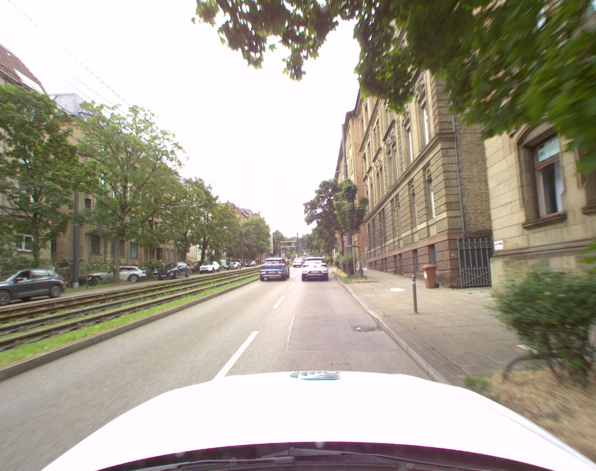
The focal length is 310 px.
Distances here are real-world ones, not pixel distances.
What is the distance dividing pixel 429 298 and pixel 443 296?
0.58 metres

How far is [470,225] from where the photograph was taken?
11.7 metres

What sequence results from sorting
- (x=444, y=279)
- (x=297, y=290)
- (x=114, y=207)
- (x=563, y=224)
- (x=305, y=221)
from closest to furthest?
(x=563, y=224) → (x=444, y=279) → (x=297, y=290) → (x=305, y=221) → (x=114, y=207)

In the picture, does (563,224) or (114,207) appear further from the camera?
(114,207)

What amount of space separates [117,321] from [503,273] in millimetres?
7848

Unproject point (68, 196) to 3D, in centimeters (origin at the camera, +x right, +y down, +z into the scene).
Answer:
(-1361, -223, 1921)

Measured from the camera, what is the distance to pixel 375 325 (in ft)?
22.6

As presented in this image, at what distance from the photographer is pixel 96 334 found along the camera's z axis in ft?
19.3

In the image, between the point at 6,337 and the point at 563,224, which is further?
the point at 6,337

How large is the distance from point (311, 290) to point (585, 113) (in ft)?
42.4

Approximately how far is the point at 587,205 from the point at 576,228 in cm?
58

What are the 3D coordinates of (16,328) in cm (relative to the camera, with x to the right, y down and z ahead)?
(-678, 223, 764)

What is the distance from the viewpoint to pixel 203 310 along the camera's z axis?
9.15m

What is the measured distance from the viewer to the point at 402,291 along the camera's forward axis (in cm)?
1155

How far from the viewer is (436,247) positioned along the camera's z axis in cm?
1309

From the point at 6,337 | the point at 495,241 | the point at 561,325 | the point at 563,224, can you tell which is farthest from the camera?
the point at 495,241

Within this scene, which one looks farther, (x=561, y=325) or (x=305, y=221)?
(x=305, y=221)

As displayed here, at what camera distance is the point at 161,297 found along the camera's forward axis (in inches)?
525

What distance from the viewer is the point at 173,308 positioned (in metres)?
8.89

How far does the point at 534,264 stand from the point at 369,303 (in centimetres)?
674

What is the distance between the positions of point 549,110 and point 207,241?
48.5 metres

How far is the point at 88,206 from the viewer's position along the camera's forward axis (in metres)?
32.7

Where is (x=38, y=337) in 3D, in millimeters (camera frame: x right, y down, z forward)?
(-5405, 2109, 6576)
